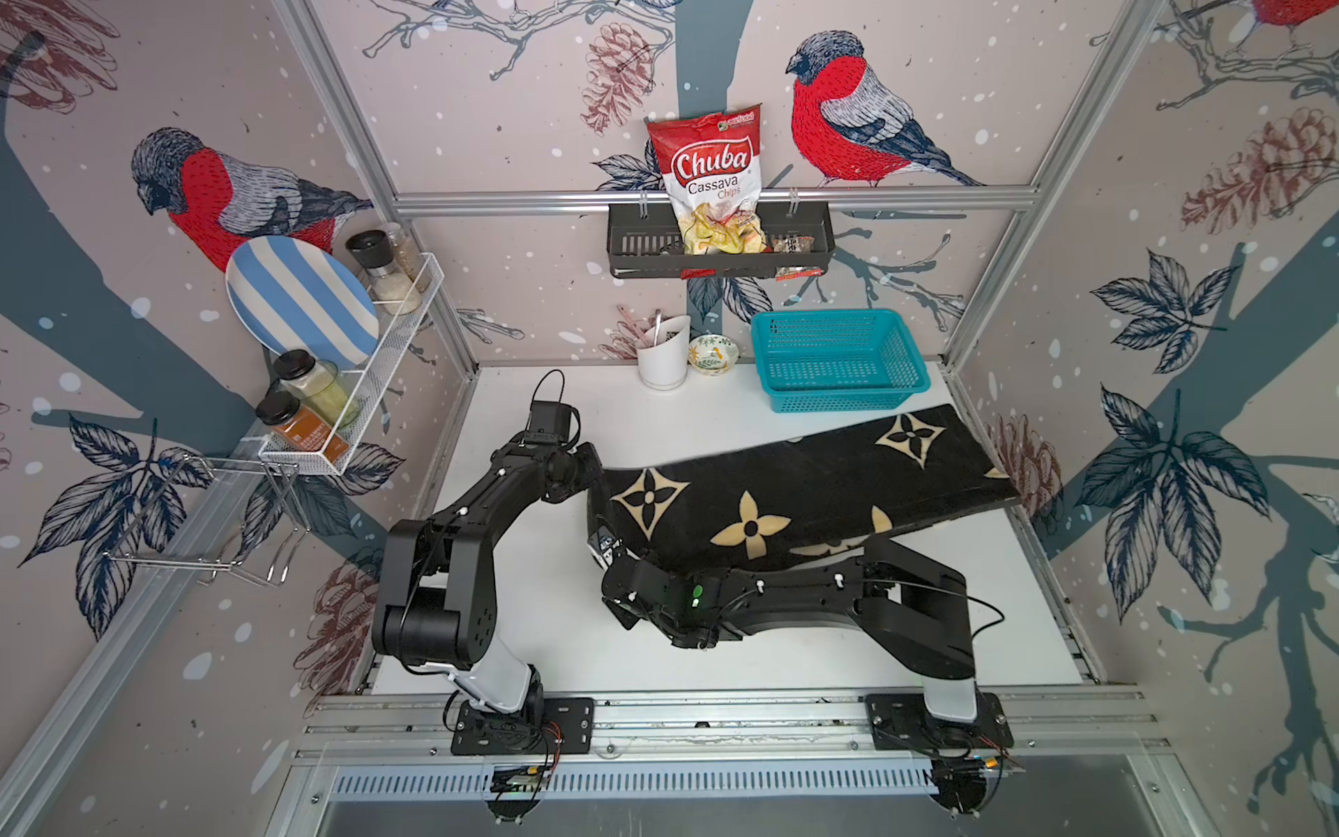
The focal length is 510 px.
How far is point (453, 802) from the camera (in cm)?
70.7
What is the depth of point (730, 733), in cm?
74.8
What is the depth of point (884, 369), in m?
1.204
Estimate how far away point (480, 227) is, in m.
1.018
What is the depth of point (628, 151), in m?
0.917
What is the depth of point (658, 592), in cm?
62.0
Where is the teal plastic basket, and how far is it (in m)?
(828, 359), 1.243 m
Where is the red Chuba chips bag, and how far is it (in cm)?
(709, 165), 81.1 cm
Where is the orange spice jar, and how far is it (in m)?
(293, 424), 0.613 m
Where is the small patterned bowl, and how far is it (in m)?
(710, 354), 1.235 m
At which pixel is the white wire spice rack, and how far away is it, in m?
(312, 420), 0.638 m
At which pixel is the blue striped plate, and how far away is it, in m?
(289, 294), 0.715 m
